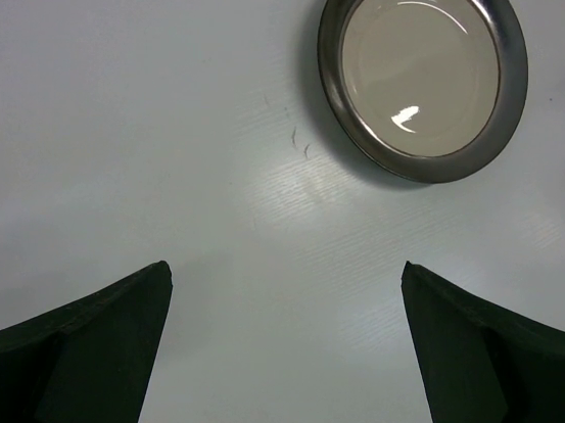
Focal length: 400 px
<question>Which sits closer to the camera, pixel [82, 153] or pixel [528, 98], in this frame?</question>
<answer>pixel [82, 153]</answer>
<question>Which sits closer to the camera, pixel [563, 257] or pixel [54, 380], in this frame?</question>
<answer>pixel [54, 380]</answer>
<question>At what distance from the camera does pixel [205, 180] appear? I need it in centimetres.</question>
<answer>around 35.2 centimeters</answer>
<question>Is pixel [187, 126] less than 20 centimeters out from the lens?</question>
<answer>no</answer>
<question>I'm checking: pixel [130, 18] further than 80 centimeters from the camera?</question>
<answer>no</answer>
<question>Estimate the distance that separates pixel [205, 180] and pixel [528, 98]. I need it in centimetres.</question>
<answer>around 35.9 centimeters</answer>
<question>Tell me the distance between pixel [82, 153] and pixel [563, 257]. I need it in centimetres.</question>
<answer>around 50.5 centimeters</answer>
